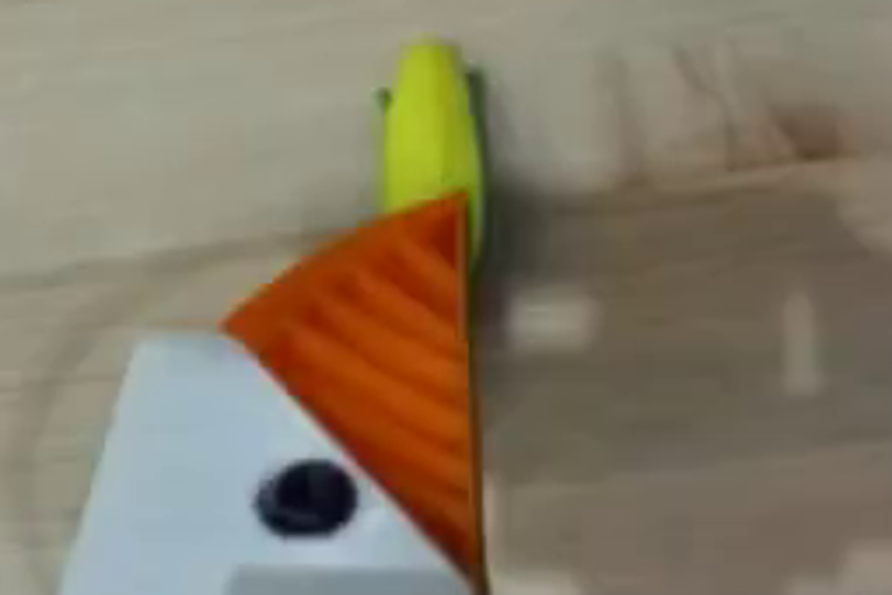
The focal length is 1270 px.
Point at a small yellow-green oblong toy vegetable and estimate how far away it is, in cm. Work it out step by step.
Pixel: (428, 134)
Endpoints: (383, 155), (484, 155)
Size in the image = 484 - 383 = 101 px
Actual size ≈ 3.2 cm
Distance = focal length × actual size / size in the image = 1270 × 3.2 / 101 = 40.2 cm
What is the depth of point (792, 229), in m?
0.419
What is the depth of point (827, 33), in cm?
42.5
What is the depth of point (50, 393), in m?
0.428
